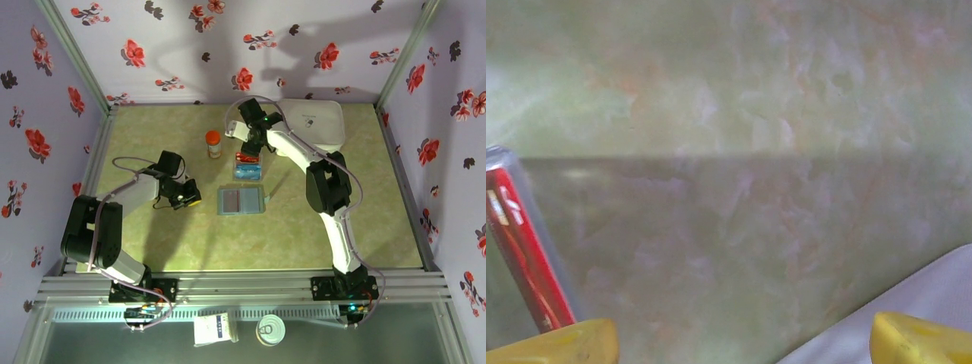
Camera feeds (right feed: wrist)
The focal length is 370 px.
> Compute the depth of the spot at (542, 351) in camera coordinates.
The camera is 2.9 inches from the spot at (542, 351).
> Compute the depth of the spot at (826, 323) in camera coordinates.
The camera is 8.5 inches from the spot at (826, 323).
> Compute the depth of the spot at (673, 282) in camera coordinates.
The camera is 6.9 inches from the spot at (673, 282).
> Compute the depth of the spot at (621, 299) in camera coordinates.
The camera is 6.5 inches from the spot at (621, 299).
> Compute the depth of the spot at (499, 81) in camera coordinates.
The camera is 5.5 inches from the spot at (499, 81).
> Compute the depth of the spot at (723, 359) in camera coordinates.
The camera is 7.5 inches from the spot at (723, 359).
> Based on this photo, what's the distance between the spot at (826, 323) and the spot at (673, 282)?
Roughly 3.9 inches in a straight line.
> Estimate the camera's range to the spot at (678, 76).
Approximately 6.5 inches.
